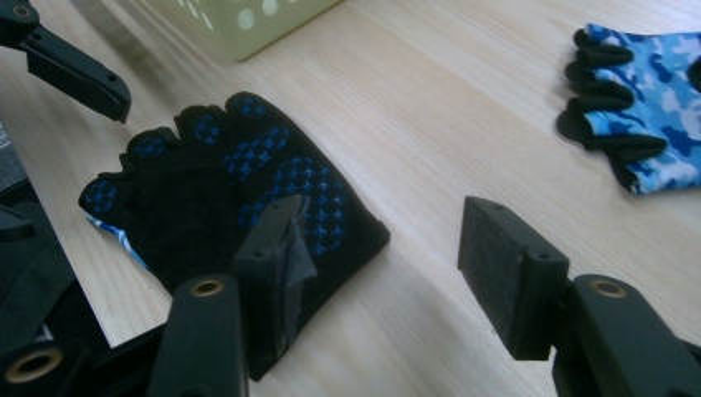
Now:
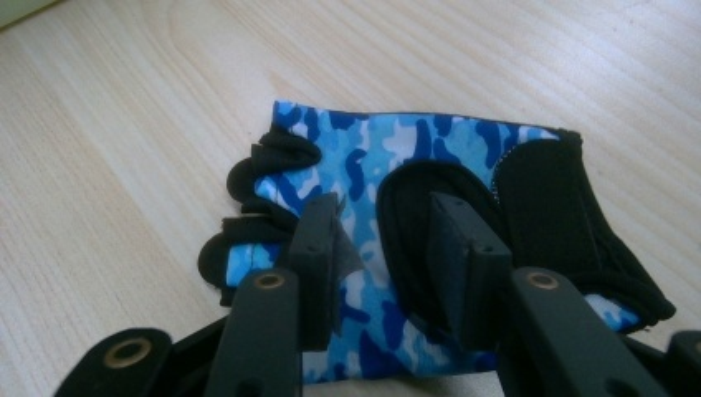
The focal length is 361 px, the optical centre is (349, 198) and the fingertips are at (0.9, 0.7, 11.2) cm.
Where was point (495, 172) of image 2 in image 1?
out of view
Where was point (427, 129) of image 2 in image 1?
out of view
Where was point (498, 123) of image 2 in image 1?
out of view
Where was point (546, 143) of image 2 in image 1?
out of view
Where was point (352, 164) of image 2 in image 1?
[654, 62]
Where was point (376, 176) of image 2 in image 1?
[679, 66]
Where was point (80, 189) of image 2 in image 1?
[446, 90]
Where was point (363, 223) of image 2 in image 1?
[685, 91]
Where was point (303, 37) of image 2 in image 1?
out of view
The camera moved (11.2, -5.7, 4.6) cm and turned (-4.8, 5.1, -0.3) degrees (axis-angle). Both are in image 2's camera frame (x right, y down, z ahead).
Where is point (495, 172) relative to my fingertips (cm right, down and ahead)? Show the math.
Match in image 1: out of view, so can't triangulate
Estimated depth ≈ 10.0 cm
Right of the camera = (x - centre x) × depth / focal length = (495 - 349) × 10.0 / 361 = 4.0 cm
Down from the camera = (y - centre y) × depth / focal length = (172 - 198) × 10.0 / 361 = -0.7 cm
Offset = (right, down, depth) - fingertips = (4.0, -0.7, 10.0) - (0.9, 0.7, 11.2) = (3.1, -1.4, -1.2) cm
Is that point where the fingertips would close? maybe
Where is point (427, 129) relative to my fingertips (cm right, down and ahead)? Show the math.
Match in image 1: out of view, so can't triangulate
Estimated depth ≈ 11.0 cm
Right of the camera = (x - centre x) × depth / focal length = (427 - 349) × 11.0 / 361 = 2.4 cm
Down from the camera = (y - centre y) × depth / focal length = (129 - 198) × 11.0 / 361 = -2.1 cm
Offset = (right, down, depth) - fingertips = (2.4, -2.1, 11.0) - (0.9, 0.7, 11.2) = (1.5, -2.8, -0.2) cm
Is that point where the fingertips would close? no
